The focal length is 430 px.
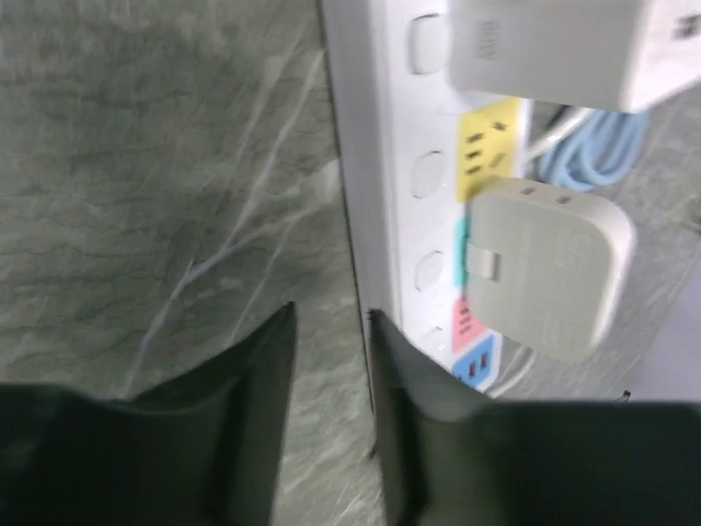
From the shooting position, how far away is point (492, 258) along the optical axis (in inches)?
6.82

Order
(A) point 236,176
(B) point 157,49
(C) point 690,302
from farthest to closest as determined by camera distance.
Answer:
(C) point 690,302, (A) point 236,176, (B) point 157,49

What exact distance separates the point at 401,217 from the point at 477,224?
38mm

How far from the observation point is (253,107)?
0.134 meters

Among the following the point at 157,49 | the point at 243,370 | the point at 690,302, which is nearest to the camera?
the point at 243,370

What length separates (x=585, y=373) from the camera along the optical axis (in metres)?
0.502

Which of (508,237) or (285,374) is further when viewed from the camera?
(508,237)

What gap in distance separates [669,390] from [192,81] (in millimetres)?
838

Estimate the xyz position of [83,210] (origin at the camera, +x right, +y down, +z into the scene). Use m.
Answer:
(-0.073, -0.015, 0.117)

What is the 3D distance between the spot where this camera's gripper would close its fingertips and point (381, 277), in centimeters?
3.2

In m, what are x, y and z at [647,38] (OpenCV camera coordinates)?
(0.067, -0.051, 0.095)

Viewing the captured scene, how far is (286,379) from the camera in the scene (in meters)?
0.132

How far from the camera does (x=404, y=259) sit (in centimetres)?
16.2

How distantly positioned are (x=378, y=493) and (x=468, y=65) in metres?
0.279

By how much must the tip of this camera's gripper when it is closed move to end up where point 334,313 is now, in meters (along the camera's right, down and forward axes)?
(-0.001, 0.004, 0.046)

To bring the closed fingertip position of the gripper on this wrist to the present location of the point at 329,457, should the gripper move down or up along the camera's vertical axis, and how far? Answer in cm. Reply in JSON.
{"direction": "down", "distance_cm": 9.1}

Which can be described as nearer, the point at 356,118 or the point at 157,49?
the point at 157,49

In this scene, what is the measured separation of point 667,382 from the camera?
2.258ft

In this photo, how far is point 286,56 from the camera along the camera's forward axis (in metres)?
0.133

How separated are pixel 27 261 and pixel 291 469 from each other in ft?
0.543

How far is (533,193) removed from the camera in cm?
15.4

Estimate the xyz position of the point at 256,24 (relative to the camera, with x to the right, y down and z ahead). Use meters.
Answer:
(-0.027, -0.070, 0.124)

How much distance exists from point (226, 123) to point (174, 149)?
0.017 m

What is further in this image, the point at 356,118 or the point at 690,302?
the point at 690,302

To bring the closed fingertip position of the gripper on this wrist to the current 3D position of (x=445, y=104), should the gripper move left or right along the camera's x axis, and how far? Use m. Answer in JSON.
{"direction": "right", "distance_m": 0.038}

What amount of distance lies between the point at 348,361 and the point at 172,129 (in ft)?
0.451

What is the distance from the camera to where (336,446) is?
0.795 ft
